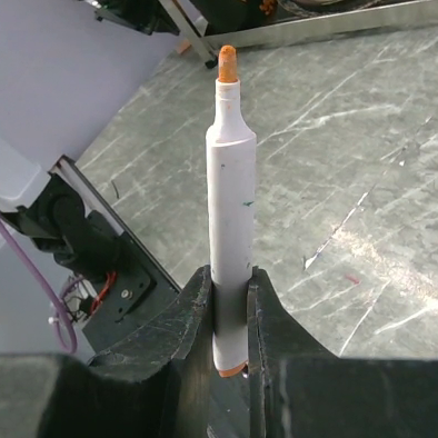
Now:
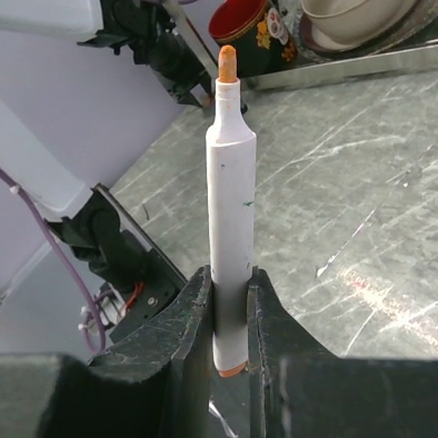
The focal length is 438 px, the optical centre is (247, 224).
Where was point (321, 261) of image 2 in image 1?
[309, 251]
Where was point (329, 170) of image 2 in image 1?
[316, 144]
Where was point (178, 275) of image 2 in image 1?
[154, 263]
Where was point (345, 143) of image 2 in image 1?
[333, 113]
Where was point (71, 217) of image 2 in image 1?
[28, 206]
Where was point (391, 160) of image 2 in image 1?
[385, 134]
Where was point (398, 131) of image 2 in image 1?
[392, 99]
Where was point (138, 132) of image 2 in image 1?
[102, 97]
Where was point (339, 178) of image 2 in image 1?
[327, 154]
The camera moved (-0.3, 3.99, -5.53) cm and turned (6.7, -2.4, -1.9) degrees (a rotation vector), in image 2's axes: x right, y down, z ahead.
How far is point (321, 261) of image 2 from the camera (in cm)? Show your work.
Same point in image 1: (309, 251)
Lens distortion: small
Corrected for the turn = (309, 251) rotated by (-6.7, 2.4, 1.9) degrees = (327, 306)
Disparity in y = 306 - 261 = 45 px
Pixels from centre = 306 - 224 = 82 px
Depth = (focal length * move down - pixels from centre * move ahead) / disparity = (438 * 3.99 - 82 * (-5.53)) / 45 = (1747.62 - (-453.46)) / 45 = 2201.08 / 45 = 48.9 cm
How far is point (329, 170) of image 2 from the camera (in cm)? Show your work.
Same point in image 1: (316, 144)
Lens distortion: small
Corrected for the turn = (316, 144) rotated by (-6.7, 2.4, 1.9) degrees = (336, 198)
Disparity in y = 198 - 170 = 28 px
Pixels from centre = 198 - 224 = -26 px
Depth = (focal length * move down - pixels from centre * move ahead) / disparity = (438 * 3.99 - (-26) * (-5.53)) / 28 = (1747.62 - 143.78) / 28 = 1603.84 / 28 = 57.3 cm
